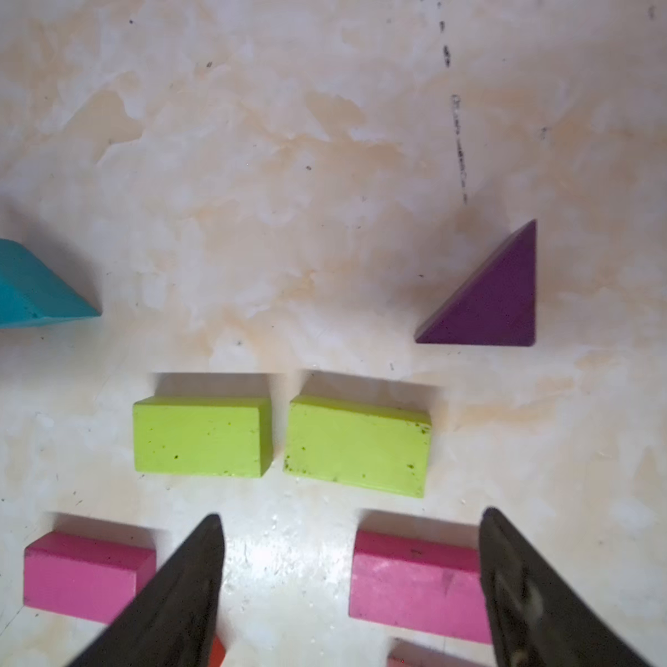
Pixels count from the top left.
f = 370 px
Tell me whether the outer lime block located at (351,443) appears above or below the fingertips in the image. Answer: Above
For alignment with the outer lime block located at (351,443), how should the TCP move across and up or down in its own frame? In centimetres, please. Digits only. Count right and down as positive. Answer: [0.2, 2.1]
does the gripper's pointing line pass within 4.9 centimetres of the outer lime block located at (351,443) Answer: Yep
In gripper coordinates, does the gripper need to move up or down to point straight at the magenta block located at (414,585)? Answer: down
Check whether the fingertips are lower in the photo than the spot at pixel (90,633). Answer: Nope
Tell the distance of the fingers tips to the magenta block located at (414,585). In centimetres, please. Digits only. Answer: 8.1
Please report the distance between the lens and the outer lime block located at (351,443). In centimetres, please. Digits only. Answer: 15.5
